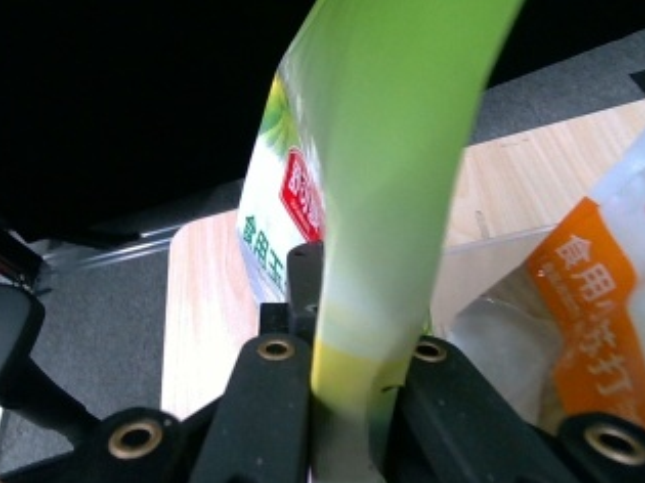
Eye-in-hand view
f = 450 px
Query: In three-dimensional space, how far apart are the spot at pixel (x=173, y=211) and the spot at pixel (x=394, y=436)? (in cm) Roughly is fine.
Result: Approximately 127 cm.
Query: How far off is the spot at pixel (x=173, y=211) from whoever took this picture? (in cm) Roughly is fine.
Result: Approximately 125 cm.
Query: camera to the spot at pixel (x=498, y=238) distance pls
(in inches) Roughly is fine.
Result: Approximately 13 in.
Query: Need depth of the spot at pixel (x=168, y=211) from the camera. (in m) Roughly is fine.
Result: Approximately 1.26 m.
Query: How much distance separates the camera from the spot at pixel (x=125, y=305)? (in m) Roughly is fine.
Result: Approximately 1.14 m.
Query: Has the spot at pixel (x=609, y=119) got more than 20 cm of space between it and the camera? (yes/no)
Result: Yes.
